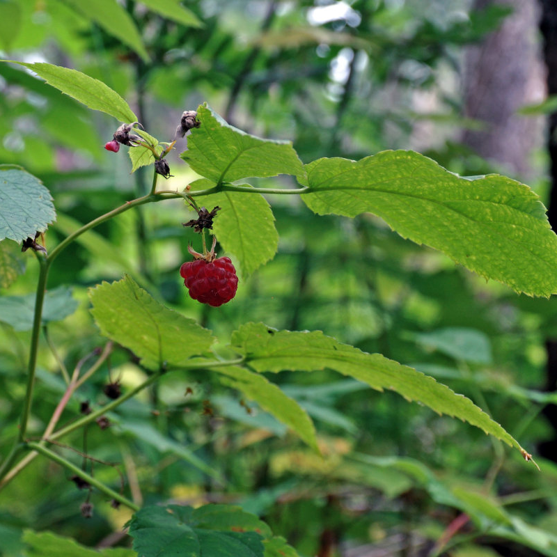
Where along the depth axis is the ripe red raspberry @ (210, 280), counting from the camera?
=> around 7.6 inches
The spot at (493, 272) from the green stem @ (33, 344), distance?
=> around 4.4 inches
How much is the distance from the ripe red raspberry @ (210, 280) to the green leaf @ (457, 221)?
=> around 2.5 inches
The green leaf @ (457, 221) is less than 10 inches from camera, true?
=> yes
